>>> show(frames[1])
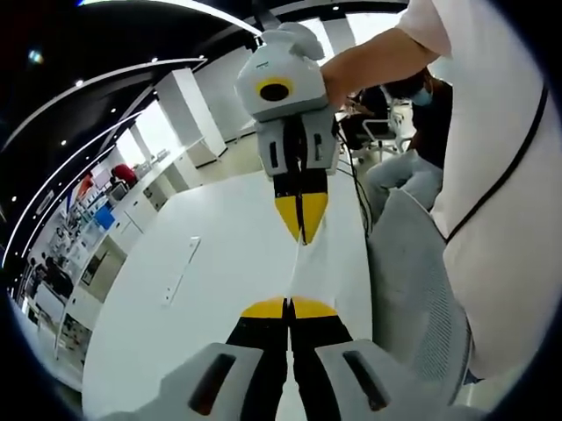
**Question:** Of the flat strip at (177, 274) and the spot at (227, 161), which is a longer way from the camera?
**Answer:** Looking at the flat strip at (177, 274) and the spot at (227, 161), the one further back is the spot at (227, 161).

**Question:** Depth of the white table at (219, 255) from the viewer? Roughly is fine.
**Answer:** The camera's distance to the white table at (219, 255) comes out to 560 millimetres.

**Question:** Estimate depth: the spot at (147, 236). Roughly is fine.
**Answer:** The image puts the spot at (147, 236) at a depth of 850 millimetres.

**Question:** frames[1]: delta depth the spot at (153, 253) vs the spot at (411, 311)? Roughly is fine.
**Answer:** Seen from the camera, the spot at (153, 253) lies further off than the spot at (411, 311) by about 474 millimetres.

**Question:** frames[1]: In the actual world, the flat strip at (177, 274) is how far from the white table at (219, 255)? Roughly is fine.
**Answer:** Measured in 3D, the distance from the flat strip at (177, 274) to the white table at (219, 255) is 188 millimetres.

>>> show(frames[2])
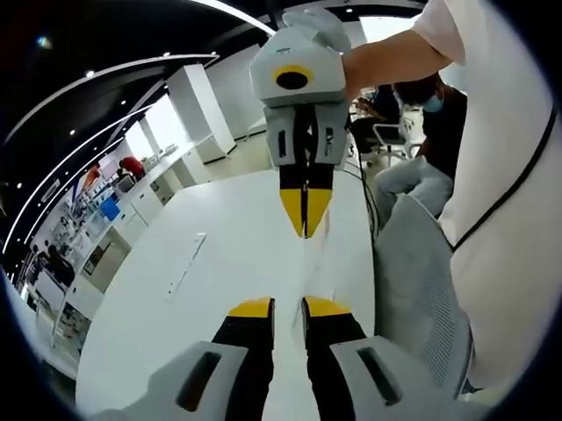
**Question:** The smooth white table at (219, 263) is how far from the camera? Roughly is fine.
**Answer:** The distance from the camera to the smooth white table at (219, 263) is 533 millimetres.

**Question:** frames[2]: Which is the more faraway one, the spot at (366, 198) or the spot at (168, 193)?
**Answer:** Between the spot at (366, 198) and the spot at (168, 193), the one lying at greater depth is the spot at (168, 193).

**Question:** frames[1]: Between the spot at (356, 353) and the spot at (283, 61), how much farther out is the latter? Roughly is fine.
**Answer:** From the camera, the spot at (283, 61) is more distant than the spot at (356, 353) by 55 millimetres.

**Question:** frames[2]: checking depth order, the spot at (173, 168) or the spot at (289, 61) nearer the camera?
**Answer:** Comparing how far the spot at (173, 168) and the spot at (289, 61) are from the camera, the nearer is the spot at (289, 61).

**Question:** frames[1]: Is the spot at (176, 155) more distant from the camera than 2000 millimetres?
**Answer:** Yes.

